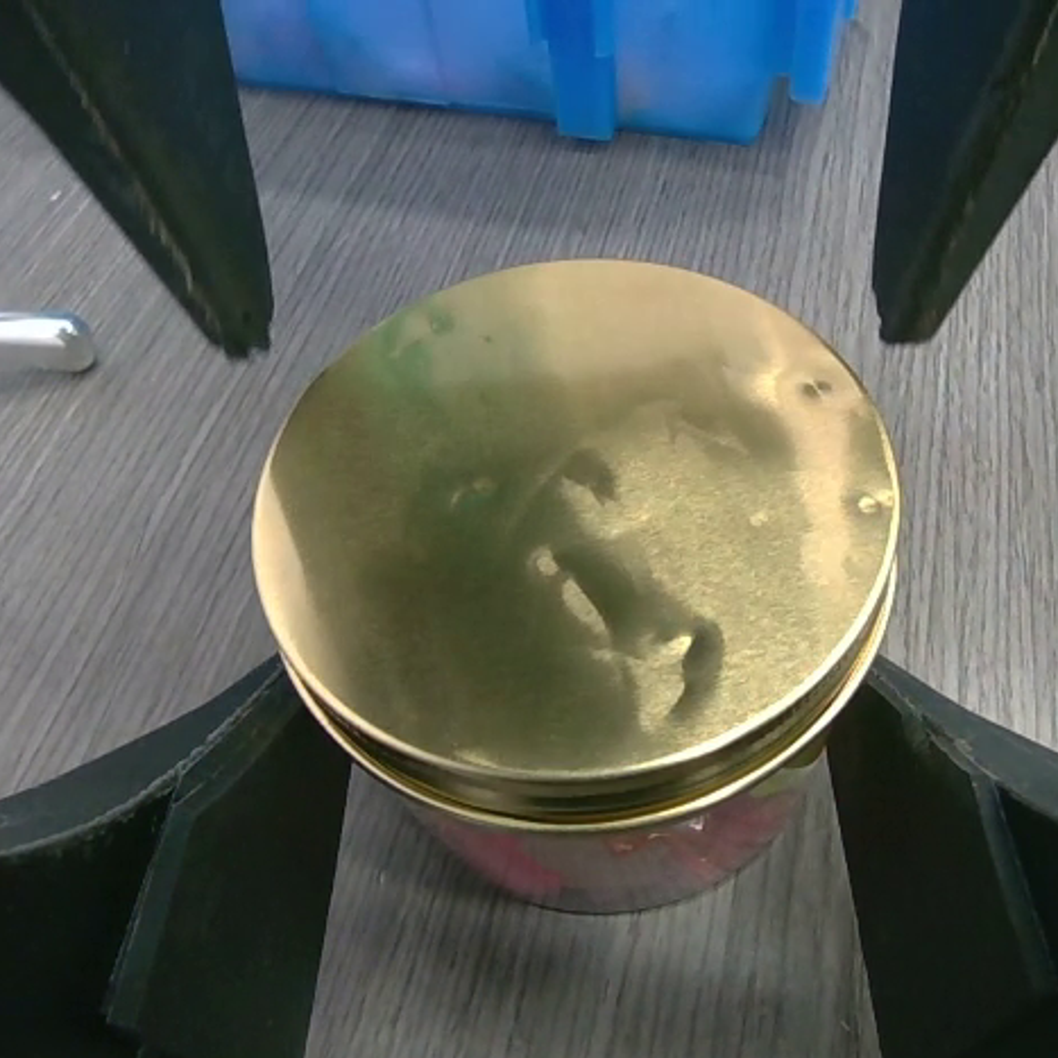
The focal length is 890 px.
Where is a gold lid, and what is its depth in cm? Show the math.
Position in the image: (576, 515)
Edge pixels: (254, 542), (893, 542)
Span in pixels = 893 - 254 = 639 px
Actual span: about 7.7 cm
Depth = focal length * actual span / span in pixels = 890 * 7.7 / 639 = 10.7 cm
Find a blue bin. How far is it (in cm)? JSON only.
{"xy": [601, 66], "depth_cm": 23.4}
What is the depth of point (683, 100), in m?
0.245
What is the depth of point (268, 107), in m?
0.277
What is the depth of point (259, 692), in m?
0.113
